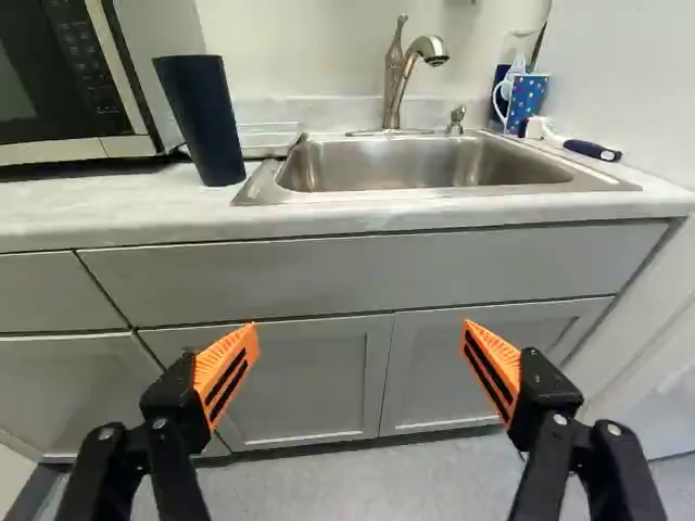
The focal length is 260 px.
**Question:** Tell me how far into the scene the point at (405, 149) sits, measured from the camera. (Unit: millimeters)
**Answer:** Roughly 738 millimetres

**Question:** Estimate the camera's range to the sink @ (380, 163). (Unit: millimeters)
**Answer:** Roughly 752 millimetres

**Question:** Depth to the point at (184, 169), please. (Unit: millimeters)
**Answer:** Roughly 487 millimetres

